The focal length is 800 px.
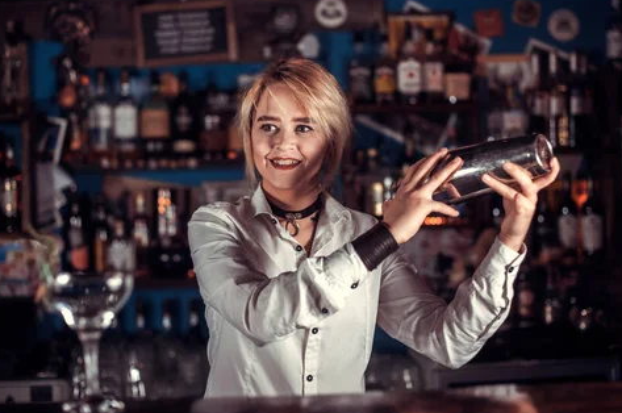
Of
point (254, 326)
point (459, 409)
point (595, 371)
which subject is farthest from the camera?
point (595, 371)

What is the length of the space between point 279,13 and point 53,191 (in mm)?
1425

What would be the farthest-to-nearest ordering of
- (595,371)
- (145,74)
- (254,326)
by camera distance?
(145,74) → (595,371) → (254,326)

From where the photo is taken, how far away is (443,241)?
4016 millimetres

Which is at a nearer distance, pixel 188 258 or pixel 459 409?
pixel 459 409

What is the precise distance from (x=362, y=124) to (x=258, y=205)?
2281 millimetres

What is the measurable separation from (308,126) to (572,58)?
2.63m

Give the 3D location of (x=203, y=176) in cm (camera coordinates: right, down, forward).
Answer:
(-54, -15, 402)

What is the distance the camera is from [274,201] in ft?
5.94

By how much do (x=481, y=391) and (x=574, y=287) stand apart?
278cm

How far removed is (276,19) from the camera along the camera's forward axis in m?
3.96

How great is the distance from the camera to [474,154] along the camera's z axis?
4.93 ft

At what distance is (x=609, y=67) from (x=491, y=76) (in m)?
0.56

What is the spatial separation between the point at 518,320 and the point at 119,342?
184cm

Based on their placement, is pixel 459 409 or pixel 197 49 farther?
pixel 197 49

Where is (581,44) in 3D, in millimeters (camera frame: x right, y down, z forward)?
(1389, -833, 4077)

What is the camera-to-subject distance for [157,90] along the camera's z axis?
391 centimetres

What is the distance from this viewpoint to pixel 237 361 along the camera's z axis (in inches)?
65.6

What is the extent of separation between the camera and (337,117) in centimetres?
172

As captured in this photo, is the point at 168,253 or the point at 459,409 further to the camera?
the point at 168,253

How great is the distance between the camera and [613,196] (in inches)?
149

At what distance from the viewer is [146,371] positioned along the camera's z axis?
359cm

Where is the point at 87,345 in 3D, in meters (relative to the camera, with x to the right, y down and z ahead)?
(-0.33, 0.21, 1.20)
